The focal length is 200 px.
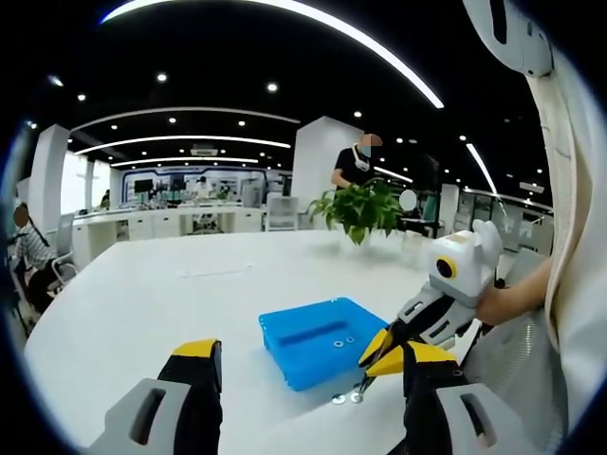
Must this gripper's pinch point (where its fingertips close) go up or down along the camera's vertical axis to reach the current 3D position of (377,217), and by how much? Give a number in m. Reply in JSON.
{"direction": "up", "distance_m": 0.176}

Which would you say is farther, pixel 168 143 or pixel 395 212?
pixel 168 143

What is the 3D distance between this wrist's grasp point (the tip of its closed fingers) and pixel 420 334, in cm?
12.4

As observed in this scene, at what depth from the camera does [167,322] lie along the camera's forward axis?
0.278m

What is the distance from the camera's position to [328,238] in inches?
46.35

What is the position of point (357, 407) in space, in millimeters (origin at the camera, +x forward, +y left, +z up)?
(180, -51, -191)

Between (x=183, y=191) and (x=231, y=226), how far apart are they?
3002 millimetres

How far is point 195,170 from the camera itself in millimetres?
4430

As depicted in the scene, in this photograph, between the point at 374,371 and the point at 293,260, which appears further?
the point at 293,260

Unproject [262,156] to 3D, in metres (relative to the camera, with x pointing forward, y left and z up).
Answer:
(4.913, 1.421, 2.475)

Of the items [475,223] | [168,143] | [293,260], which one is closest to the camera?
[475,223]

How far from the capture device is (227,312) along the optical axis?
0.357 meters

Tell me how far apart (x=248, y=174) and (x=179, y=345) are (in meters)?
5.414

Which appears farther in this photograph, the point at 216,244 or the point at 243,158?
the point at 243,158

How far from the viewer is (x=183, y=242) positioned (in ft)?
2.677

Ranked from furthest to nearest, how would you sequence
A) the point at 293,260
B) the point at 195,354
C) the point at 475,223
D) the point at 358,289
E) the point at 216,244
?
the point at 216,244
the point at 293,260
the point at 358,289
the point at 475,223
the point at 195,354

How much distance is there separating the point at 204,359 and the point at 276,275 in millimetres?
500

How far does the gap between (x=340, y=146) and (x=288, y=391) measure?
11.721 feet

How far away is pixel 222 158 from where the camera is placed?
15.163 ft

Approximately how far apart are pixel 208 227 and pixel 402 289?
15.354 ft

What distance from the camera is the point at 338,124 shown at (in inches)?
120.15

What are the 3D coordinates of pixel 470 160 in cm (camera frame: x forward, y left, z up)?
(323.6, -360.5, 201.3)

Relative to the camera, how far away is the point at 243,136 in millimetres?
4260

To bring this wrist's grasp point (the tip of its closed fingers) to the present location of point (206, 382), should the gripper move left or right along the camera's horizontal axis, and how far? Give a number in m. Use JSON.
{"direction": "left", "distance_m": 0.049}

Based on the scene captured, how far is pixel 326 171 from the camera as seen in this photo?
10.302 feet

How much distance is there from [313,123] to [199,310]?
375.4 centimetres

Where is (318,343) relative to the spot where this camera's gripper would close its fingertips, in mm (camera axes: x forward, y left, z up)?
(181, -2, -96)
